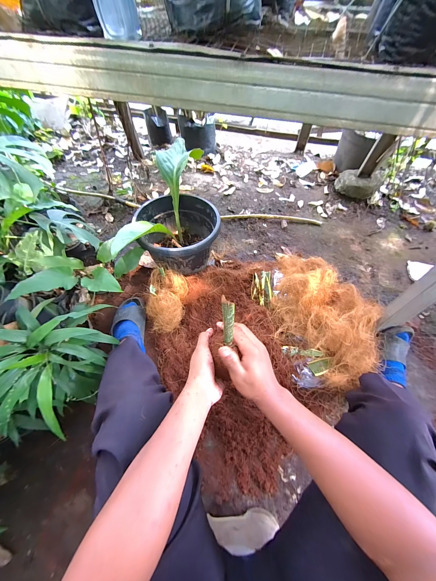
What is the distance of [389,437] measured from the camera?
34.2 cm

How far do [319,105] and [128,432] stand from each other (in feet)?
2.050

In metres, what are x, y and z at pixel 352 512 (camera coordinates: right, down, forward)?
(0.171, 0.282, 0.275)

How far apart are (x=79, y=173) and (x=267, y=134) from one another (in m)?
1.403

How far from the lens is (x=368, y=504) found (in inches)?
10.57

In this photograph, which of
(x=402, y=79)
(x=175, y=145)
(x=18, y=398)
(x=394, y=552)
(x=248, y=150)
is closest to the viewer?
(x=394, y=552)

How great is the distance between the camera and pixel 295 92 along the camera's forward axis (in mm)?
377

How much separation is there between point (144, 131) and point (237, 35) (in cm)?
174.6

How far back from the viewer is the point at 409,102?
35.1 centimetres

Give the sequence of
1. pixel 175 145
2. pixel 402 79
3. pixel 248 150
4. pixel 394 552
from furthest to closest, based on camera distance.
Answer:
pixel 248 150 → pixel 175 145 → pixel 402 79 → pixel 394 552

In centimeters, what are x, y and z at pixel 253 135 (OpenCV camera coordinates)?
(28.6, -124.3, 173.7)

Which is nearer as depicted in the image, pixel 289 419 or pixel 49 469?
pixel 289 419

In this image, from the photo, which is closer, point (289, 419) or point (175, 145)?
point (289, 419)

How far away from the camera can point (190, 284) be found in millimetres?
892

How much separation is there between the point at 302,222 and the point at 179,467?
121.7 centimetres

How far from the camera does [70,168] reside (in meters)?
1.479

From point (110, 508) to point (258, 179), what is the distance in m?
1.589

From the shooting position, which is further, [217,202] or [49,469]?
[217,202]

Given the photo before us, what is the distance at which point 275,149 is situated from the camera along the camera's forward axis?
166.3cm

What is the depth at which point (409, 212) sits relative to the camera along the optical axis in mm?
1262

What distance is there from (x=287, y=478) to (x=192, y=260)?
748 mm

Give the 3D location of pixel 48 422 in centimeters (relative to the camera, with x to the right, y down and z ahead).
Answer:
(-38.2, 29.6, 48.8)

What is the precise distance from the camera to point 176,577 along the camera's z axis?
29.8 cm
